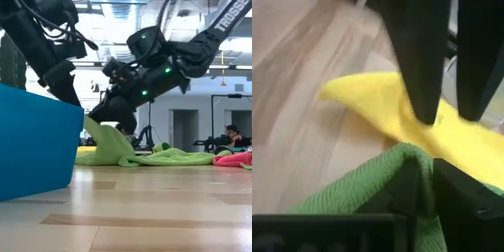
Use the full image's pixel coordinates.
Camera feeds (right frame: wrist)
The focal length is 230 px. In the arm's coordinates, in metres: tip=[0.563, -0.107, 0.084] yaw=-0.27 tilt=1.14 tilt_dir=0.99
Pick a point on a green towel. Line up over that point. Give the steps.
Green towel: pixel (401, 153)
Spot straight below the gripper: (347, 216)
Error right in the picture ~ -0.016 m, after correcting for the viewing angle (in raw pixels, the point is right of the landing spot)
Error up in the picture ~ -0.001 m
Picture right, in the arm's axes = (cos(yaw), sin(yaw)) = (cos(-0.27), sin(-0.27)) = (0.964, -0.267)
Picture up, in the arm's axes = (-sin(yaw), cos(yaw)) = (0.267, 0.964)
Move = error right * picture right + error up * picture up = -0.016 * (0.964, -0.267) + (-0.001) * (0.267, 0.964) = (-0.016, 0.003) m
Goal = tip + move = (0.563, -0.107) + (-0.016, 0.003) = (0.547, -0.104) m
Distance to move = sqrt((-0.016)**2 + 0.003**2) = 0.016 m
Lined up to begin with (within 0.02 m)? 0.016 < 0.02, so yes
